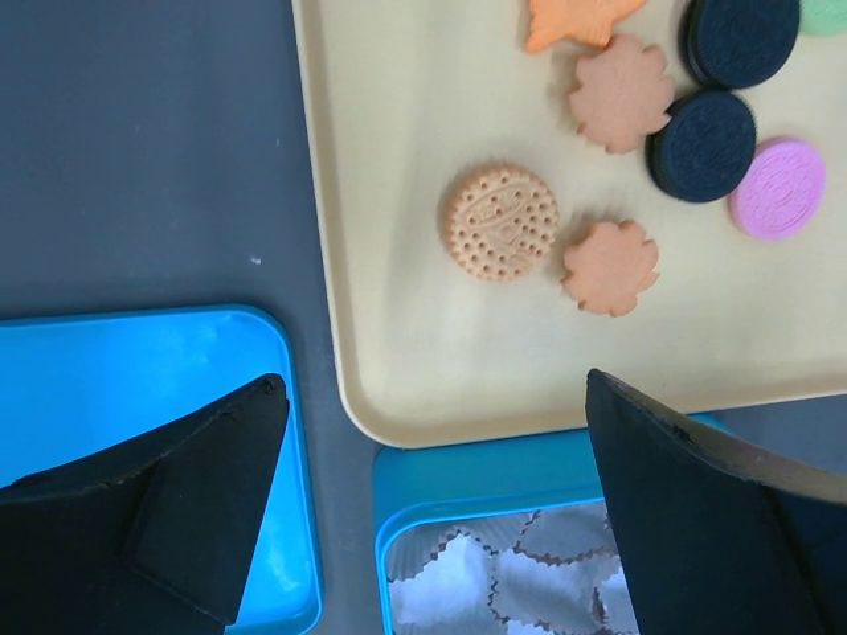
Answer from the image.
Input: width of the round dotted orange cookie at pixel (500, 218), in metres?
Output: 0.048 metres
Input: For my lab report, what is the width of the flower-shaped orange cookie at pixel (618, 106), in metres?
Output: 0.040 metres
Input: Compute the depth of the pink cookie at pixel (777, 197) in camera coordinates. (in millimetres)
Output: 235 millimetres
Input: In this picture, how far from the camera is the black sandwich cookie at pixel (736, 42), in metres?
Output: 0.204 metres
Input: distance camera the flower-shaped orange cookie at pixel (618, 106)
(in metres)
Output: 0.205 metres
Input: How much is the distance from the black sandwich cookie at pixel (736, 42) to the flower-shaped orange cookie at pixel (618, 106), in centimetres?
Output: 5.3 centimetres
